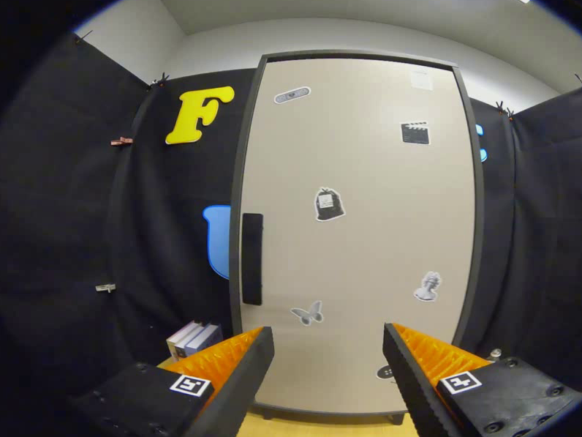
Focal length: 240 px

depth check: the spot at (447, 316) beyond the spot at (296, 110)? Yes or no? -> No.
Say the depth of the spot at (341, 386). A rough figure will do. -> 323 mm.
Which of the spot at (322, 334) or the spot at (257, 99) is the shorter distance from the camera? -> The spot at (322, 334).
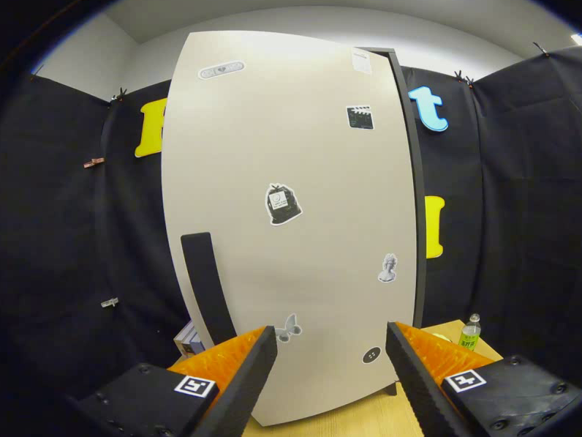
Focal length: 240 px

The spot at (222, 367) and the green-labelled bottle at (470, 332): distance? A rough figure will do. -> 710 mm.
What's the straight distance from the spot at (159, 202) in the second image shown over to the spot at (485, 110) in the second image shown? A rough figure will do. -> 1528 mm.
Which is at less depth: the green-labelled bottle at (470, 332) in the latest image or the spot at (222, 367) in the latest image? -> The spot at (222, 367) in the latest image.
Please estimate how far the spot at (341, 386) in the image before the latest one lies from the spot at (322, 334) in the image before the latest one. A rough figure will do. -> 143 mm.
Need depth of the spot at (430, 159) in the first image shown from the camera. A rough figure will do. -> 305 mm.
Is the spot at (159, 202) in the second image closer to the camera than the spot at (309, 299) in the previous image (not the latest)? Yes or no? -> No.
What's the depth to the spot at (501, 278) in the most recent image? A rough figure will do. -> 728 mm.
